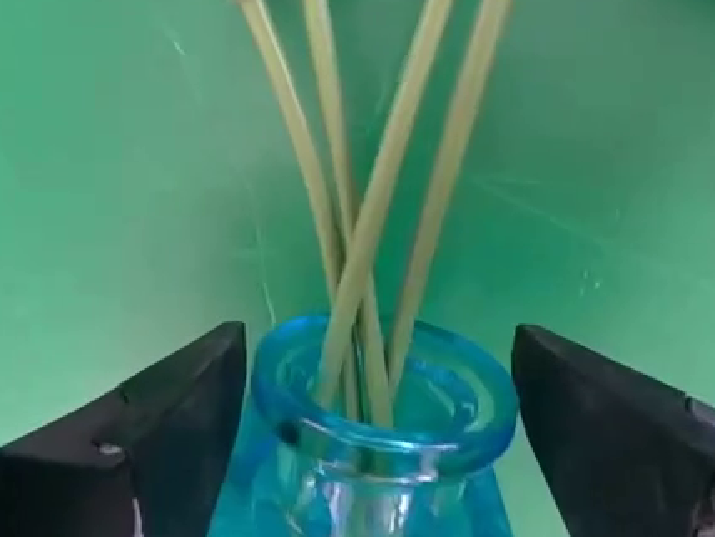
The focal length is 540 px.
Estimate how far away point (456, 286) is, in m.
0.129
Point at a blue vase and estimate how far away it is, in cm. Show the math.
Pixel: (339, 484)
Opposite edges: (241, 432), (511, 436)
Span in pixels = √((511 − 241)² + (436 − 432)²) = 270 px
Physical span ≈ 5.1 cm
Depth = focal length × physical span / span in pixels = 540 × 5.1 / 270 = 10.2 cm
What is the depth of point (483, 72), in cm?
11.3
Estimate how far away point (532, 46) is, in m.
0.115
